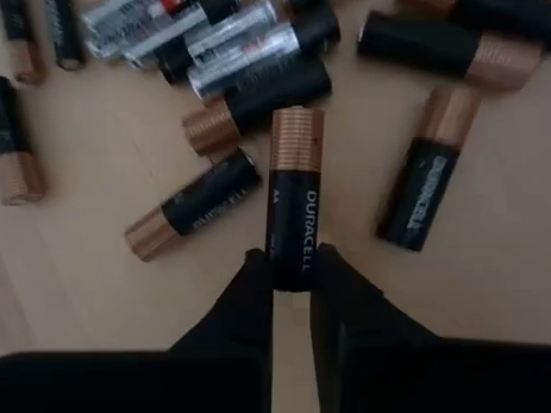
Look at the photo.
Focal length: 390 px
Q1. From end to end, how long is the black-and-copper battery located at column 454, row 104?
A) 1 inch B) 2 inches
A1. B

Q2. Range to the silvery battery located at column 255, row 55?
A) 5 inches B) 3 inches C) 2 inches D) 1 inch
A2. A

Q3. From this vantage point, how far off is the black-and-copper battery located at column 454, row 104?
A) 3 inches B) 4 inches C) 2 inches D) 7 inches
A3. B

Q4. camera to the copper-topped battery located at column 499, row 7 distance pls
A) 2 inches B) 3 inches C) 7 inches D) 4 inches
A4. D

